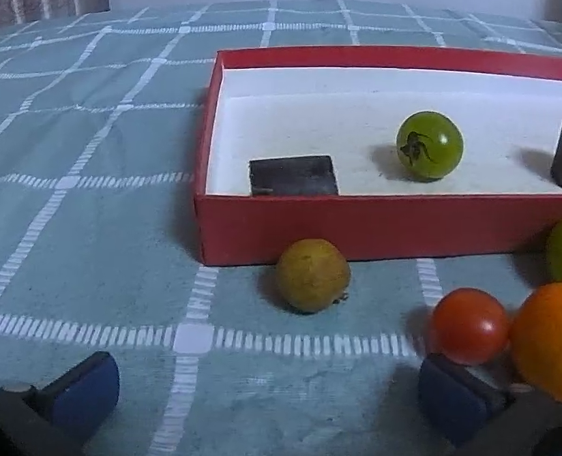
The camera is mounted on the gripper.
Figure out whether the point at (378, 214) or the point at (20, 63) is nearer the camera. point at (378, 214)
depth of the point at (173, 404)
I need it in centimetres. 14.6
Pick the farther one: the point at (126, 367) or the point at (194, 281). point at (194, 281)
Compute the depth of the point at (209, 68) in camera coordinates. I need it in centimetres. 40.4
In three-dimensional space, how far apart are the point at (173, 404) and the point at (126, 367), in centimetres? 2.4
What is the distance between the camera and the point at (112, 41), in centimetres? 48.2
